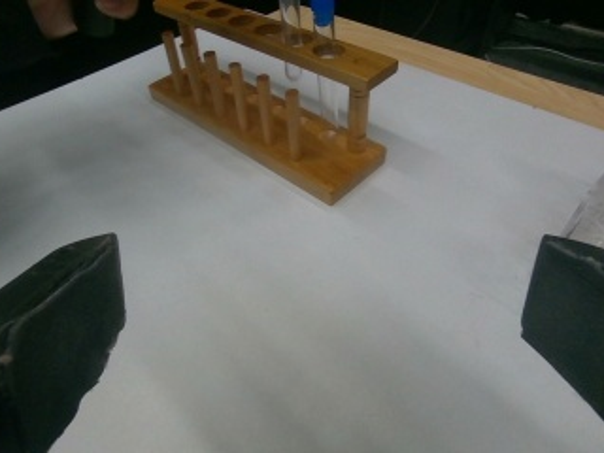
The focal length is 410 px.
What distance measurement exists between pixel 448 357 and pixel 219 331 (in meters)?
0.127

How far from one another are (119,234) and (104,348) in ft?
0.761

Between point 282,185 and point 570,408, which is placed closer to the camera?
point 570,408

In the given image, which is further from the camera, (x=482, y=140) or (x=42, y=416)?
(x=482, y=140)

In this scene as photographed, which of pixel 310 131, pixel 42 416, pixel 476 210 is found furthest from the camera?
pixel 310 131

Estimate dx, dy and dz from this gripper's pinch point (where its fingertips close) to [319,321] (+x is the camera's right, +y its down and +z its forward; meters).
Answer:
(0.007, 0.049, 0.127)

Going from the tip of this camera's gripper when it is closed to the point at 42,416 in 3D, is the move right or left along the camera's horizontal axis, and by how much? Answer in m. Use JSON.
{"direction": "left", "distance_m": 0.043}

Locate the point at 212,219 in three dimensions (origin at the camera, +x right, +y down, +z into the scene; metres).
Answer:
(-0.066, -0.005, 0.297)

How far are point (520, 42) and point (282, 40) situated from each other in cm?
187.8

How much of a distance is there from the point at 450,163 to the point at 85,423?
0.302m

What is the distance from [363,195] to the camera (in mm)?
311

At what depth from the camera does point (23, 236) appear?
11.44 inches

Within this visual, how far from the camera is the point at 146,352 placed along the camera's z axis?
22.8 centimetres

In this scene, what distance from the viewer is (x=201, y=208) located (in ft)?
1.001

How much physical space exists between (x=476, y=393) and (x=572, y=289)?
15.7 cm

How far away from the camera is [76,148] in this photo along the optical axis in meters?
0.364

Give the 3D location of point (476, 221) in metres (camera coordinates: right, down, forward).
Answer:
(0.120, -0.003, 0.289)

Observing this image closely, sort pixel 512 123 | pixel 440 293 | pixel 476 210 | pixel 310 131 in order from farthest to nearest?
pixel 512 123, pixel 310 131, pixel 476 210, pixel 440 293

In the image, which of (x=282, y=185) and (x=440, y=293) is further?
(x=282, y=185)

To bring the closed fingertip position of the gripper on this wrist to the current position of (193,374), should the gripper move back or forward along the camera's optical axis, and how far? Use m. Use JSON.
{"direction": "forward", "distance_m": 0.106}

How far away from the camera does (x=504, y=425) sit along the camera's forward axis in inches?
7.86

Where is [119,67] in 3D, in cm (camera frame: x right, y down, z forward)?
(-21.4, -18.8, 47.0)

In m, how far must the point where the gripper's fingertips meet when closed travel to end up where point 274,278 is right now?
0.152

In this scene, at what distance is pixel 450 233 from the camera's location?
0.283 metres

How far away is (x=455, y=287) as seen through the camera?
0.831ft

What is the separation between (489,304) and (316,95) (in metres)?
0.259

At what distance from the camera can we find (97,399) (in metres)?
0.210
